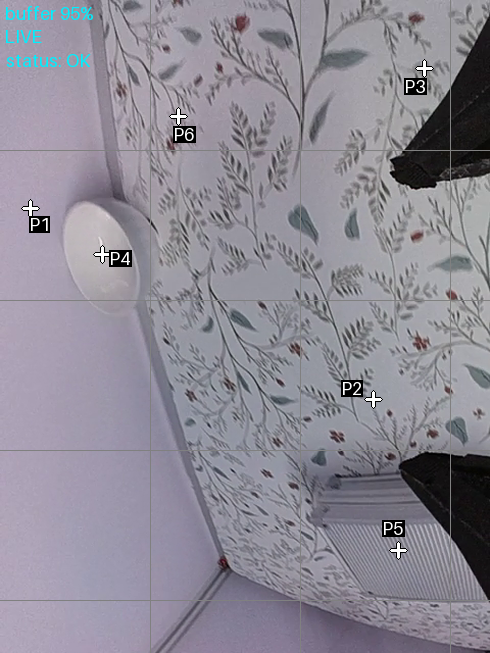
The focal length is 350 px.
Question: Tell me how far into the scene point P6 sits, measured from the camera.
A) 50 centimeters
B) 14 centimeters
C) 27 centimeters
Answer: C) 27 centimeters

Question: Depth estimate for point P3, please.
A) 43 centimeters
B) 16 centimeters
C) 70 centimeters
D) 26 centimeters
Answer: B) 16 centimeters

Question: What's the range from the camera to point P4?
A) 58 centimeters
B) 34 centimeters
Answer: B) 34 centimeters

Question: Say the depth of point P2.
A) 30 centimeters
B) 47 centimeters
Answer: A) 30 centimeters

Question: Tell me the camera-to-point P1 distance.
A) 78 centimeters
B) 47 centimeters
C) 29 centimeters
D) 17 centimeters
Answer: C) 29 centimeters

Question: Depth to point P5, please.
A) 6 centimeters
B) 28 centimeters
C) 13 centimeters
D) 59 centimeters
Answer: B) 28 centimeters

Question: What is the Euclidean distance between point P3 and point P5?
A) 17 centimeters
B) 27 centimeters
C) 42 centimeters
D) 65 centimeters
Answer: C) 42 centimeters

